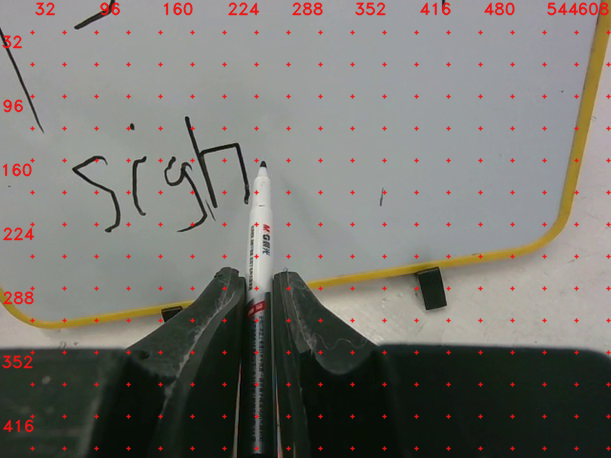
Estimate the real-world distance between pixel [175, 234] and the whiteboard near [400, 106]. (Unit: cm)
13.9 centimeters.
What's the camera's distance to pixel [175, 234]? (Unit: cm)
23.5 centimeters.
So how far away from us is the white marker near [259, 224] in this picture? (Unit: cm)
16.3 centimeters.
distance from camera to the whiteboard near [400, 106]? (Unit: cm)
20.4 centimeters.
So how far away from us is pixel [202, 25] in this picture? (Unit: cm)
17.6 centimeters.
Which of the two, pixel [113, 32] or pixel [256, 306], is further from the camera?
Pixel [113, 32].
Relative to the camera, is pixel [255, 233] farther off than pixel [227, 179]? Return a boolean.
False
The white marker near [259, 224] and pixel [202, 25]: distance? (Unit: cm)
9.2 centimeters.
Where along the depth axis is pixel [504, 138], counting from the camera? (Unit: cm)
21.8 centimeters.
